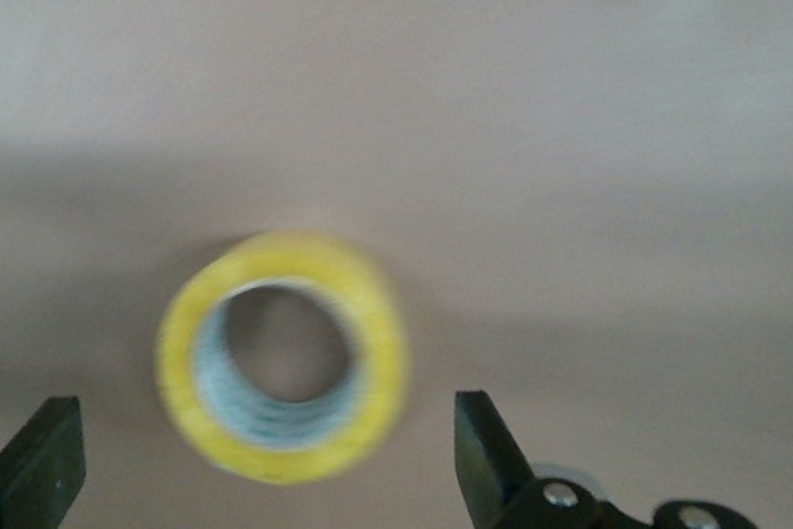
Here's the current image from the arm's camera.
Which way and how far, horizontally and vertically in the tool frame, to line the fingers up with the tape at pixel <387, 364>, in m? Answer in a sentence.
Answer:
Move the gripper 0.046m to the right and 0.044m down.
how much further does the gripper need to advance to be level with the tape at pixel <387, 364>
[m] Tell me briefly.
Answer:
0.125m or so.
